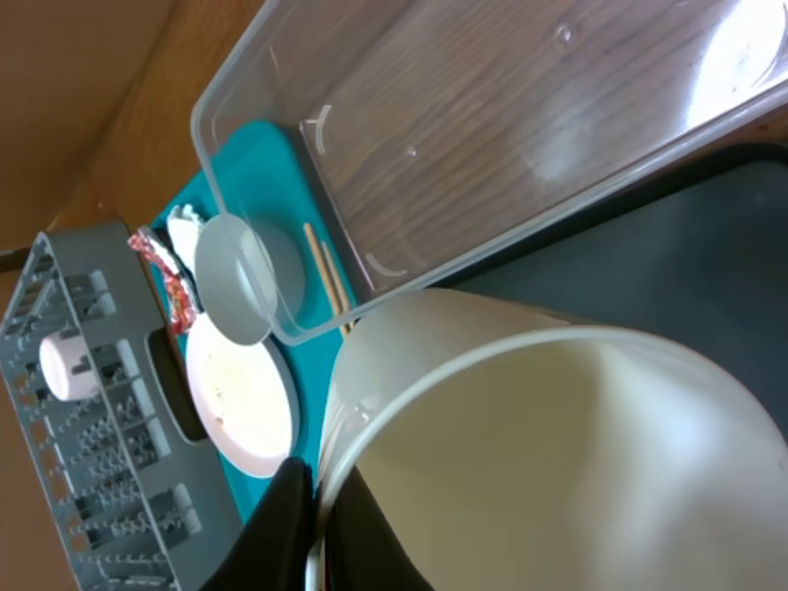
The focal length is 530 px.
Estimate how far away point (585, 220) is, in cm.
29.5
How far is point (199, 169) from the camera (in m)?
0.569
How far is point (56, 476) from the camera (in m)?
0.973
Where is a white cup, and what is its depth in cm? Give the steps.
Position in the image: (71, 380)
Endpoints: (56, 332), (77, 399)
Size in the image = √((77 - 56)² + (399 - 332)²) = 70 px
Real size ≈ 10.3 cm
Depth = focal length · real size / size in the image = 530 · 10.3 / 70 = 78.0 cm
